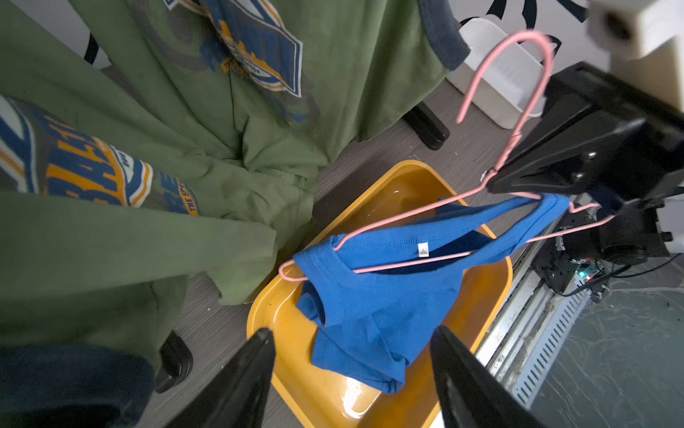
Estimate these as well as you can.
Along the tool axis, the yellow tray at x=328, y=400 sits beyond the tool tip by 11.8 cm.
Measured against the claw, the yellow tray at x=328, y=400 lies left.
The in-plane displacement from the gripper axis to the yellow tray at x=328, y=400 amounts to 2.7 cm left and 28.4 cm down.
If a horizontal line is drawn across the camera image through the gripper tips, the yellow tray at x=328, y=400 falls below it.
